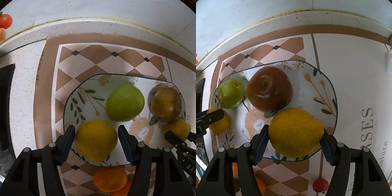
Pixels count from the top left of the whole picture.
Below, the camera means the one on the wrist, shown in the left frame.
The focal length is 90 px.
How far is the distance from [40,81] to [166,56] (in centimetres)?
33.2

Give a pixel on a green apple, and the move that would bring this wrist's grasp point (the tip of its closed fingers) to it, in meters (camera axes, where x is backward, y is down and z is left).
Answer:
[124,104], offset (0.016, -0.032, -0.037)

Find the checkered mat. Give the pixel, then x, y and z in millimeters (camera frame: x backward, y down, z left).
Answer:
[89,60], at (-173, -75, 17)

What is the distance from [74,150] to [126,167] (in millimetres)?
125

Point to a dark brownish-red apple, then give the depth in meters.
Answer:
(166, 104), 0.118 meters

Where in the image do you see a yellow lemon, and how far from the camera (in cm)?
(96, 139), 8.8 cm

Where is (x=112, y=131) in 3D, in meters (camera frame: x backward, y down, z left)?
(-0.096, 0.037, -0.016)

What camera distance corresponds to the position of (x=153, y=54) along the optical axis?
193 mm

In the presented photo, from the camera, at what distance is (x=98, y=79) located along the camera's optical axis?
0.479 ft

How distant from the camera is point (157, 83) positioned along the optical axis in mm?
155

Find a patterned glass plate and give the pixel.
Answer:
[79,96]

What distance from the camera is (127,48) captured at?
0.186 metres

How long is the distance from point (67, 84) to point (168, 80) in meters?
0.242

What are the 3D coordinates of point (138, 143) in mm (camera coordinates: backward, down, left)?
(-70, 40, -37)

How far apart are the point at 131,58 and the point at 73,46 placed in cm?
13.1

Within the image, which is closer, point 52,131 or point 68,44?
point 52,131

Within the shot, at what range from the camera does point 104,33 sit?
0.598ft

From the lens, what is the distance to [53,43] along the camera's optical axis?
6.78 inches

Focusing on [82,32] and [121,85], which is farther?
[82,32]

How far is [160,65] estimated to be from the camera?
191mm

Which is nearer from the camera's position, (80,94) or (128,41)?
(80,94)

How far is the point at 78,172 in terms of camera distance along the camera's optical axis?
143mm
